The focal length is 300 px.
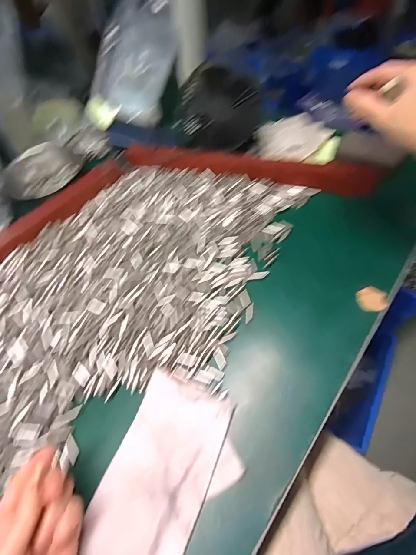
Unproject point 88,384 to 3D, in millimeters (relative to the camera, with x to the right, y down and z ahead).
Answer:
(-129, 115, 322)

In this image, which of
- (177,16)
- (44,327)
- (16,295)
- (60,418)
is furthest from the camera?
(177,16)

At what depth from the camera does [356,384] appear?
90.9 cm

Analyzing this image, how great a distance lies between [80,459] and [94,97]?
0.56 m

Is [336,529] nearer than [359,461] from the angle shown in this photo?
Yes

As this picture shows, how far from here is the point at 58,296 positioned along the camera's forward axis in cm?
38.0

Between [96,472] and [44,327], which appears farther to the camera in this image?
[44,327]

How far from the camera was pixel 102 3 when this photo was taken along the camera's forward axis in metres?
0.53

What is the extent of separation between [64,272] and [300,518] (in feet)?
1.38

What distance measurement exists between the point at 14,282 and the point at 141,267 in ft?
0.57

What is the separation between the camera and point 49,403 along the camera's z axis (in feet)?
1.01

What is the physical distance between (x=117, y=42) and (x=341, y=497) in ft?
2.53

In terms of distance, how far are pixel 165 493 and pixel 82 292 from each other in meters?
0.24

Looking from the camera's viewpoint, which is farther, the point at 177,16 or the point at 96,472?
the point at 177,16

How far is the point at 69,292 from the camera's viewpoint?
38.2 centimetres

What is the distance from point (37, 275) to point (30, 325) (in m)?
0.09

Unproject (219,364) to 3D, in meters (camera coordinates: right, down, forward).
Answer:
(0.013, 0.094, 0.323)

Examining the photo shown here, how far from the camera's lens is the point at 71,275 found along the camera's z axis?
40.2 cm

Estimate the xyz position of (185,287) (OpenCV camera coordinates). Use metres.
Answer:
(-0.029, 0.013, 0.382)

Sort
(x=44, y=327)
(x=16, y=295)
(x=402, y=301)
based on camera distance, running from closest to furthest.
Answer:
1. (x=44, y=327)
2. (x=16, y=295)
3. (x=402, y=301)

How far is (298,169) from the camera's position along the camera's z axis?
457 millimetres

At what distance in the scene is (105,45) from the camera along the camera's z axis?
1.658 ft

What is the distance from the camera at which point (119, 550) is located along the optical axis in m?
0.24
